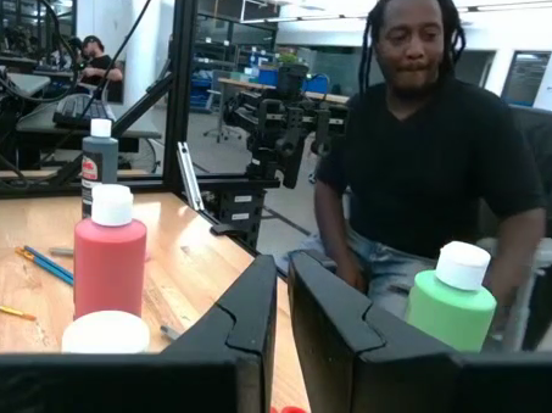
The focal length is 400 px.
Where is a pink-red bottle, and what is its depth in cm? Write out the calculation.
Pixel: (110, 235)
Opposite edges: (74, 251), (144, 251)
Apparent size = 144 - 74 = 70 px
True size ≈ 4.6 cm
Distance = focal length · true size / apparent size = 400 · 4.6 / 70 = 26.3 cm
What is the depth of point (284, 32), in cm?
466.6
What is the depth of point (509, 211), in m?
0.727
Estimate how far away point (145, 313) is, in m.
0.414
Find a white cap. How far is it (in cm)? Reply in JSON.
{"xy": [464, 260], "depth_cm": 24.3}
